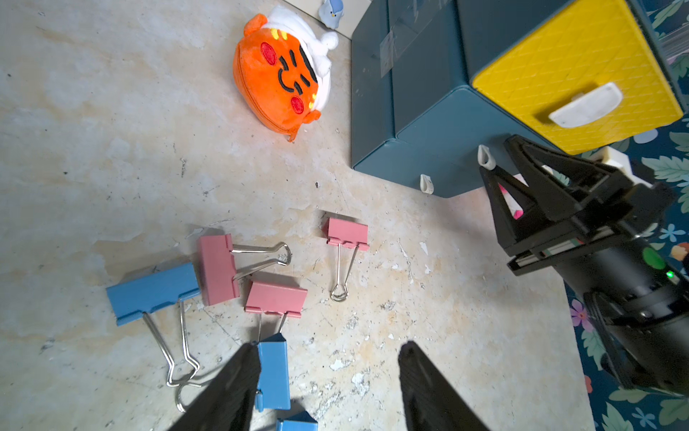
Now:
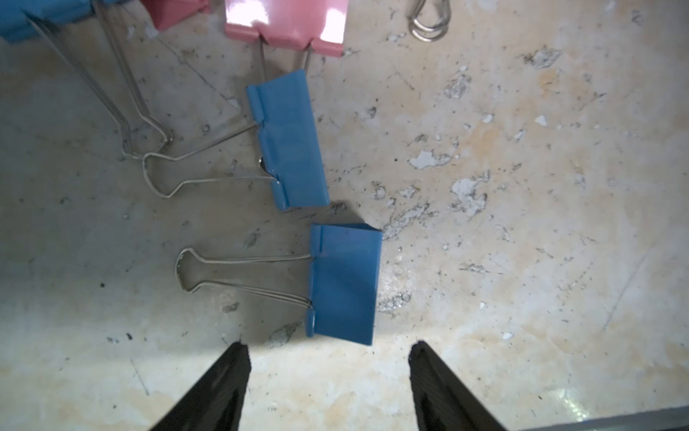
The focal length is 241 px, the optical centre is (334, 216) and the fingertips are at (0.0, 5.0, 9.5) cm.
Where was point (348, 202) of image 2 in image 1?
[296, 397]
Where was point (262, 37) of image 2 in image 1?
[263, 311]
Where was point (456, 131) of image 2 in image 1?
[353, 346]
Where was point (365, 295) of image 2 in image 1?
out of view
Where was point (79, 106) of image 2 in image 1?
[144, 353]
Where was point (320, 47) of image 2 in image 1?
[291, 315]
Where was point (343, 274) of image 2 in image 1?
out of view
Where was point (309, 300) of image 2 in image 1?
out of view
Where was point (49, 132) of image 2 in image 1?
[116, 373]
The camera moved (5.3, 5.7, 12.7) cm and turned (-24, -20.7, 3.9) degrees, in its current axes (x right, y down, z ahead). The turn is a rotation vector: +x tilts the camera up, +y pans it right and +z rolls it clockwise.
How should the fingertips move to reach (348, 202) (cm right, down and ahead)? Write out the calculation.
In image 1: (296, 397)
Lens distortion: small, but non-square pixels can throw off triangulation
Depth by eye ≈ 12.7 cm
Right of the camera = (x - centre x) * depth / focal length = (348 - 334) * 12.7 / 241 = 0.7 cm
Down from the camera = (y - centre y) * depth / focal length = (202 - 216) * 12.7 / 241 = -0.7 cm
From the fingertips = (right, down, depth) - fingertips = (0.7, -0.7, 12.7) - (0.0, 5.0, 9.5) = (0.7, -5.7, 3.2) cm
If I closed now, would that point be between the fingertips? no
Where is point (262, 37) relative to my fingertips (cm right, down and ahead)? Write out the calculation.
In image 1: (263, 311)
Lens distortion: small, but non-square pixels can throw off triangulation
Depth by eye ≈ 10.6 cm
Right of the camera ≈ -3.1 cm
Down from the camera ≈ -7.4 cm
From the fingertips = (right, down, depth) - fingertips = (-3.1, -7.4, 10.6) - (0.0, 5.0, 9.5) = (-3.1, -12.4, 1.1) cm
If I closed now, would that point be between the fingertips? no
